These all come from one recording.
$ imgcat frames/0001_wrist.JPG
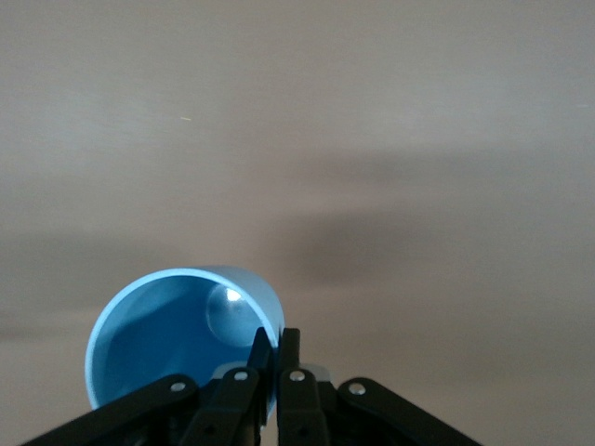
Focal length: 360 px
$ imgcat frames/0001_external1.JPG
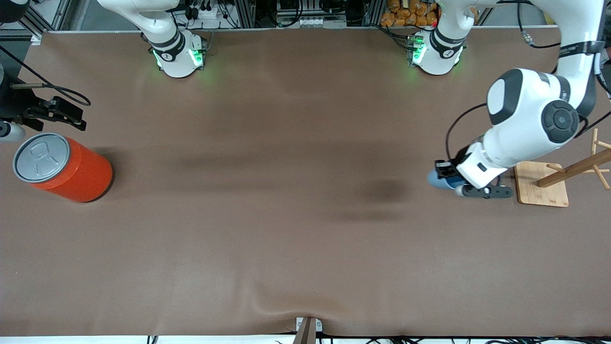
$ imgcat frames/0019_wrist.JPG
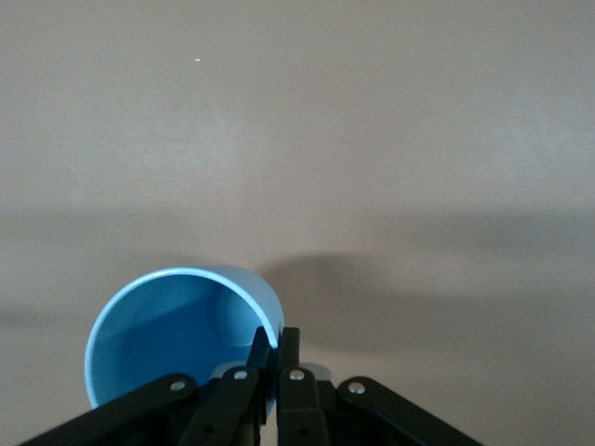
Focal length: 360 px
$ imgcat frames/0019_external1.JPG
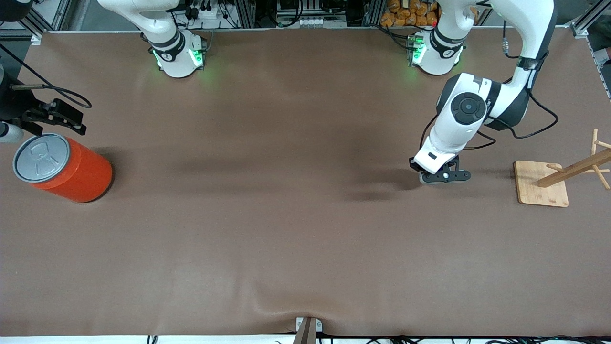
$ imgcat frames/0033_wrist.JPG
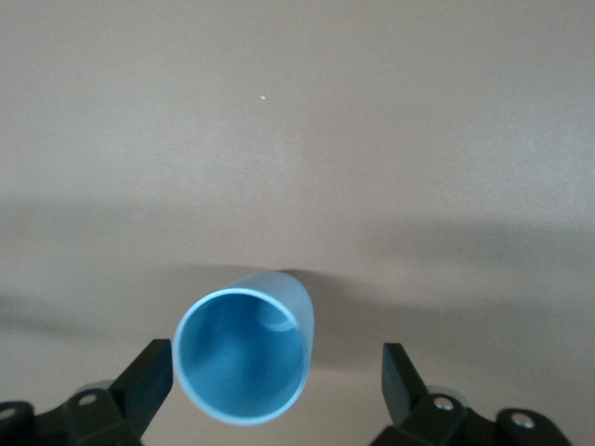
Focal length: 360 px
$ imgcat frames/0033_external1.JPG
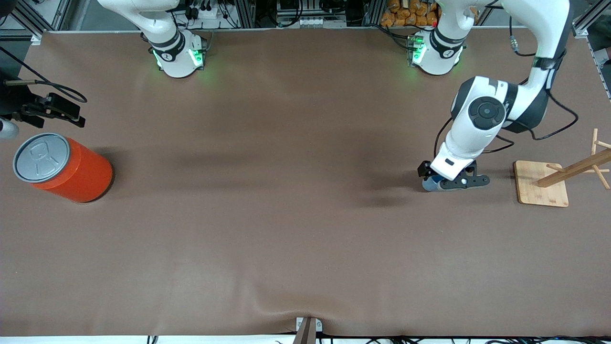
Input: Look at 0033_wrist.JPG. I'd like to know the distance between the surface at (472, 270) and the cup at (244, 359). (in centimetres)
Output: 18.8 cm
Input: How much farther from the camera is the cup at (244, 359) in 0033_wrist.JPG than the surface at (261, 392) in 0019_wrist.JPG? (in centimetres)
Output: 13.5 cm
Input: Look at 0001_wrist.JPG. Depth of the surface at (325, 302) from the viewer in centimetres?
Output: 41.2 cm
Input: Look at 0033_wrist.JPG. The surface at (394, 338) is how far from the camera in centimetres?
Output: 29.4 cm
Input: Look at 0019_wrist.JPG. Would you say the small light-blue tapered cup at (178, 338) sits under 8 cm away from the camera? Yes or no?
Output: no
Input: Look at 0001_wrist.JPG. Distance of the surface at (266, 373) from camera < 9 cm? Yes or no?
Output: no
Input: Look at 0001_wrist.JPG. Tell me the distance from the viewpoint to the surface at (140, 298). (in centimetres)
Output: 16.4 cm
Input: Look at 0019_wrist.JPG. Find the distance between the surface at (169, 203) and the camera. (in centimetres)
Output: 28.5 cm
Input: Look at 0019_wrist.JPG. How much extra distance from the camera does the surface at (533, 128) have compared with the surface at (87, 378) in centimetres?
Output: 11.3 cm
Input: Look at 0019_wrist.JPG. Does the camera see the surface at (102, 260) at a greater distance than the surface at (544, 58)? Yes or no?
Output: yes
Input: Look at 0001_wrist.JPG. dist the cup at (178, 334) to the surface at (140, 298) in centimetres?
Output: 4.2 cm
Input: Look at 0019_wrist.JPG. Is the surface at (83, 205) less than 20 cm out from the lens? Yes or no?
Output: no
